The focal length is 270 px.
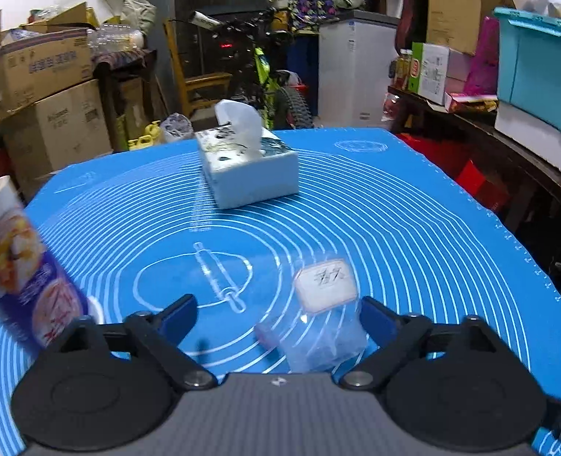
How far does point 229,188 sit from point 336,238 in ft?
0.372

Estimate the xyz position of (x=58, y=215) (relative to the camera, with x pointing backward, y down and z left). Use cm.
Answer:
(-28.9, -1.9, 30.9)

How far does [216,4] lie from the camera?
2.062 metres

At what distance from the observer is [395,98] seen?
42.69 inches

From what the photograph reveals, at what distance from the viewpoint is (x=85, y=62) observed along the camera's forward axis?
0.722m

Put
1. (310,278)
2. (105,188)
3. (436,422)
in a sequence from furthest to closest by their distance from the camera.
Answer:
(105,188) > (310,278) > (436,422)

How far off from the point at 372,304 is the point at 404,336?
0.048 meters

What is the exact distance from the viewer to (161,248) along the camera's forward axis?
0.769 feet

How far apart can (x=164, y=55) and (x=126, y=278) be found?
193.4cm

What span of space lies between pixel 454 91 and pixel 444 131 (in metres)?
0.241

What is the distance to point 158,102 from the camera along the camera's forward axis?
1662 millimetres

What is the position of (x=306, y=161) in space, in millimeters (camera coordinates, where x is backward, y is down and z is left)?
(-371, -92, -36)

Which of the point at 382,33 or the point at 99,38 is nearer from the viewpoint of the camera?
the point at 99,38

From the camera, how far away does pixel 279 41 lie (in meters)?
0.760

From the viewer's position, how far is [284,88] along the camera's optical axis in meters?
0.716

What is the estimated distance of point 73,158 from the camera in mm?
759

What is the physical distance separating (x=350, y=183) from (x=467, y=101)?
66.2cm

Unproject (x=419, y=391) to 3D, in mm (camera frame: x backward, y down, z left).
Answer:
(-49, 37, -32)

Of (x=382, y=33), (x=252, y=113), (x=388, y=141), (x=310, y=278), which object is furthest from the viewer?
(x=382, y=33)

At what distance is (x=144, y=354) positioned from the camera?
0.071m

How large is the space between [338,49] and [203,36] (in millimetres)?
1772

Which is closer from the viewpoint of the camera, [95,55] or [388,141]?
[388,141]

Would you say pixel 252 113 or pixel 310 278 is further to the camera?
pixel 252 113
